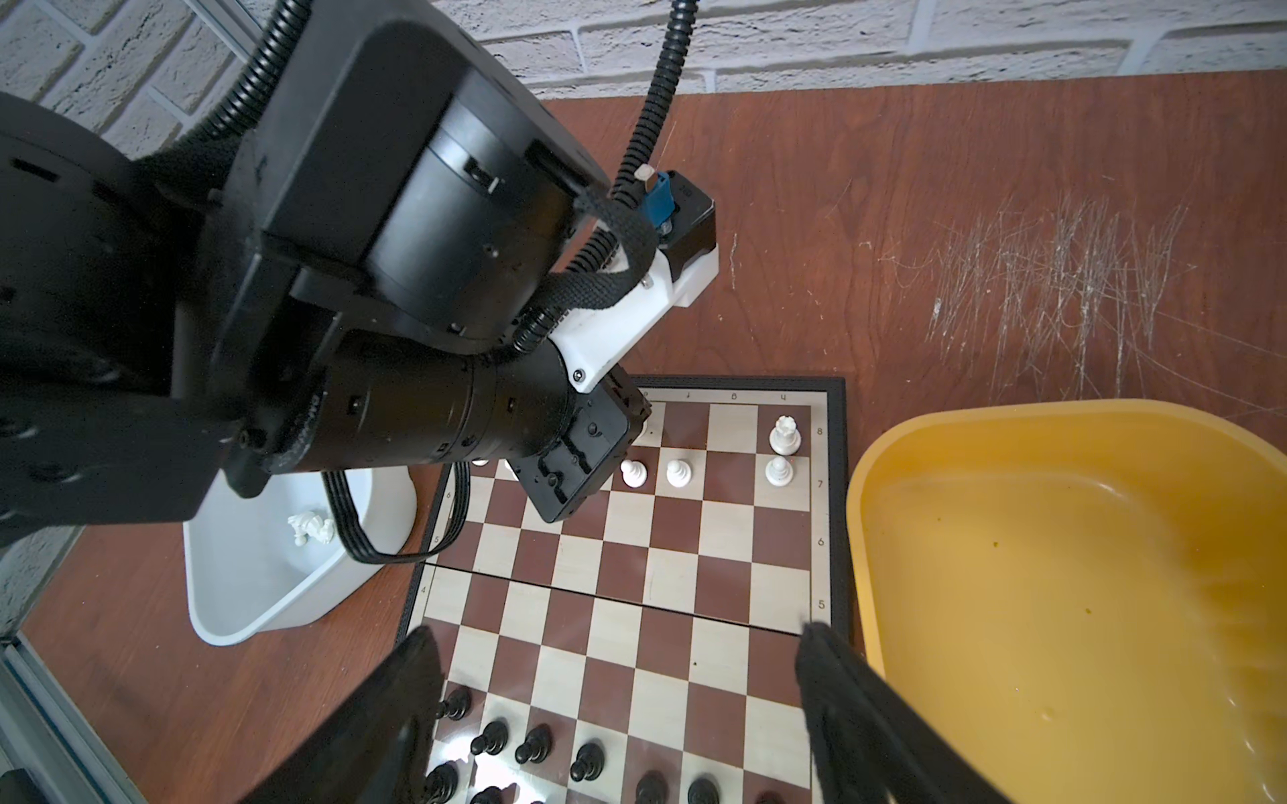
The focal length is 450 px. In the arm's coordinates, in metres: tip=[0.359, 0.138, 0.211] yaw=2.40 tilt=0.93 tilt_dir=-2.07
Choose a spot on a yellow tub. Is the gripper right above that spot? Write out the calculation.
Yellow tub: at (1044, 591)
Where the gripper would land: (715, 625)
Error right in the image ≈ 0.166 m
Error up in the image ≈ 0.014 m
Image right, in the arm's axes = (cos(yaw), sin(yaw)) = (cos(2.40), sin(2.40)) = (-0.737, 0.675)
Image up, in the arm's axes = (-sin(yaw), cos(yaw)) = (-0.675, -0.737)
Move = error right * image right + error up * image up = 0.166 * (-0.737, 0.675) + 0.014 * (-0.675, -0.737) = (-0.132, 0.102) m
Target = tip + move = (0.359, 0.138) + (-0.132, 0.102) = (0.227, 0.240) m
Distance to move = sqrt((-0.132)^2 + 0.102^2) = 0.167 m
Lined up (within 0.02 m)? 0.167 >= 0.02, so no
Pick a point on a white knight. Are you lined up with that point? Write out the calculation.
White knight: at (310, 530)
Where the gripper would land: (715, 625)
Error right in the image ≈ -0.342 m
Error up in the image ≈ 0.069 m
Image right, in the arm's axes = (cos(yaw), sin(yaw)) = (cos(2.40), sin(2.40)) = (-0.737, 0.675)
Image up, in the arm's axes = (-sin(yaw), cos(yaw)) = (-0.675, -0.737)
Move = error right * image right + error up * image up = -0.342 * (-0.737, 0.675) + 0.069 * (-0.675, -0.737) = (0.205, -0.282) m
Target = tip + move = (0.359, 0.138) + (0.205, -0.282) = (0.564, -0.144) m
Distance to move = sqrt(0.205^2 + (-0.282)^2) = 0.349 m
Lined up (within 0.02 m)? 0.349 >= 0.02, so no
